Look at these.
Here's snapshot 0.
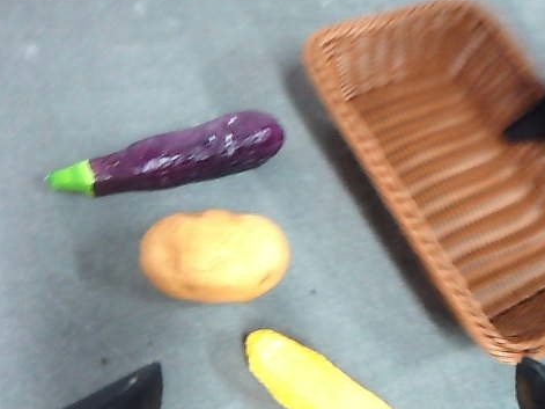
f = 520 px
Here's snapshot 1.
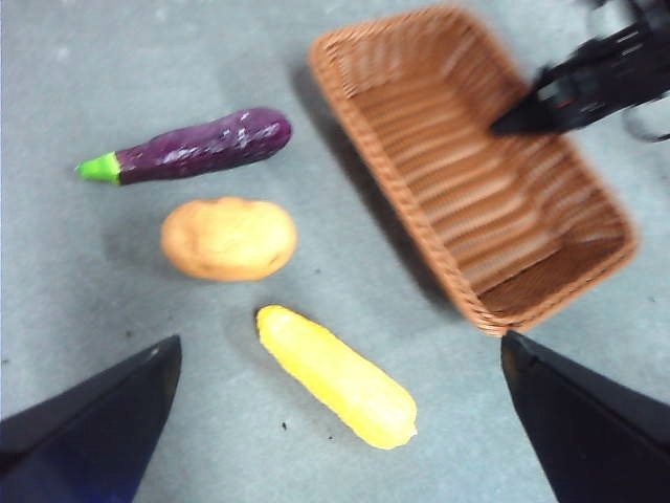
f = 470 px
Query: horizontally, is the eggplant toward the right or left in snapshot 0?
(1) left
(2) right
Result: (1) left
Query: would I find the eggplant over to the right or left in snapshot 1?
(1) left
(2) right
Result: (1) left
